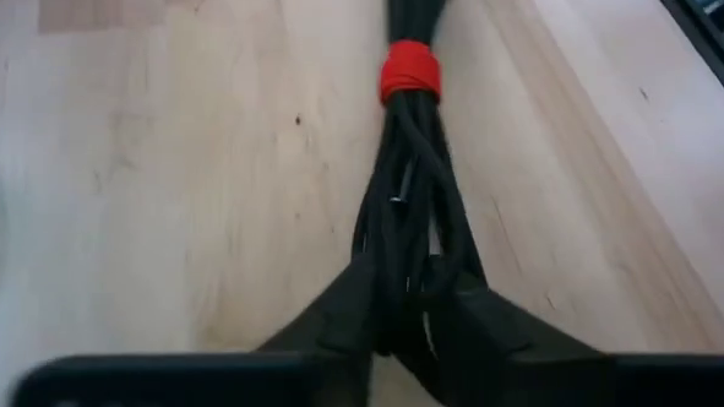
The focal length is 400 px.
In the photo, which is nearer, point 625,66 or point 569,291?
point 569,291

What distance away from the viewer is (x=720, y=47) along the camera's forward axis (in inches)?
7.04

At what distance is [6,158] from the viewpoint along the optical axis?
0.399ft

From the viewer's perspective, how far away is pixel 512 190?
138 mm

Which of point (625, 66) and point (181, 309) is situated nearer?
point (181, 309)

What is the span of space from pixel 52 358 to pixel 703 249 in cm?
20.6

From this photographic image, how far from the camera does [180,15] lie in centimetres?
15.3

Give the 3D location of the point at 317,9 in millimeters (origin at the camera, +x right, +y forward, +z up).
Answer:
(-18, 163, 80)

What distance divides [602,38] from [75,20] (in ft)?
0.712

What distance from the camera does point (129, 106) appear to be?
134 millimetres

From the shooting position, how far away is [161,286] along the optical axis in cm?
11.2

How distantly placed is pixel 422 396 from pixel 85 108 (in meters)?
0.139

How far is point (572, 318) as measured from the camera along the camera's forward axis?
12.2 cm

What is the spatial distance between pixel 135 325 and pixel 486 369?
0.093m

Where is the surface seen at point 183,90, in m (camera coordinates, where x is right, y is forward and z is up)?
(-0.063, 0.139, 0.040)

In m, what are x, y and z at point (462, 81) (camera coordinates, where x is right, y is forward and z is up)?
(0.040, 0.156, 0.048)

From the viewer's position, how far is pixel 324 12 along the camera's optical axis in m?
0.162

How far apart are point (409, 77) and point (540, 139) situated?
0.193 ft

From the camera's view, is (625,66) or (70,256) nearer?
(70,256)

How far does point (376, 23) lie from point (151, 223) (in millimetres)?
115

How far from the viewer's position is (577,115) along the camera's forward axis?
156 millimetres
